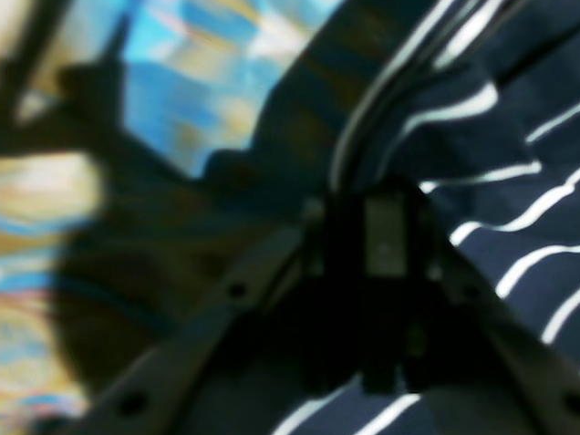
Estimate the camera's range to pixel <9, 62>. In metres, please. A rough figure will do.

0.13

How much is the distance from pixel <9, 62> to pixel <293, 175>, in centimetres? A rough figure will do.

7

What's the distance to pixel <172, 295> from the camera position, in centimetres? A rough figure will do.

15

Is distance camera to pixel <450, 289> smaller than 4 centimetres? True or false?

false

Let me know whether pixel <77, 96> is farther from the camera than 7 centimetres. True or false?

true

